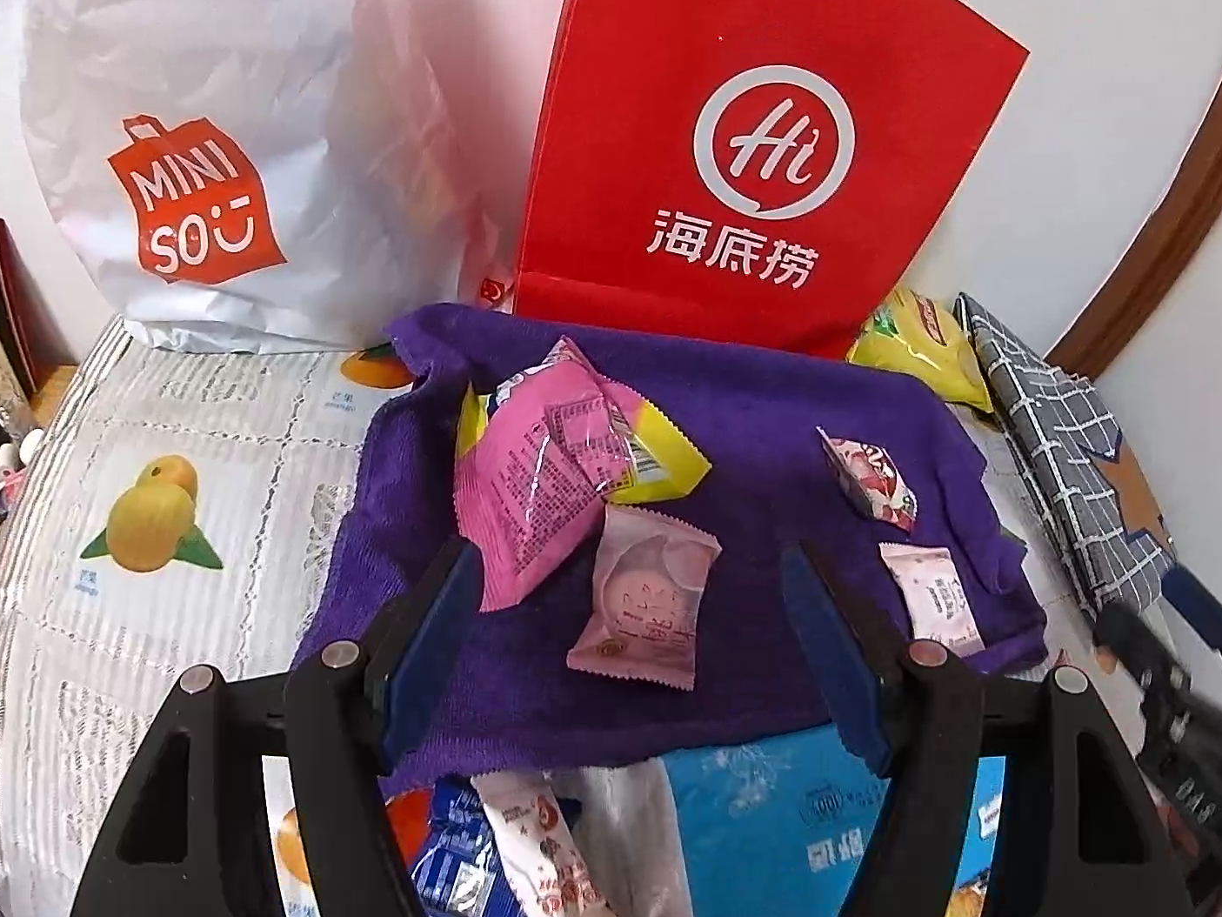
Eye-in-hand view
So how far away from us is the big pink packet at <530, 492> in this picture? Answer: around 19.2 cm
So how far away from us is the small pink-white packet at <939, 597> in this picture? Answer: around 23.8 cm
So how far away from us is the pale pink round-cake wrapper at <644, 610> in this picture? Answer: around 19.0 cm
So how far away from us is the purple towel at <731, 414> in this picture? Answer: around 31.0 cm
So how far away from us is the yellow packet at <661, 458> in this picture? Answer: around 21.1 cm
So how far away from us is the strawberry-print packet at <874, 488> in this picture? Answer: around 27.0 cm
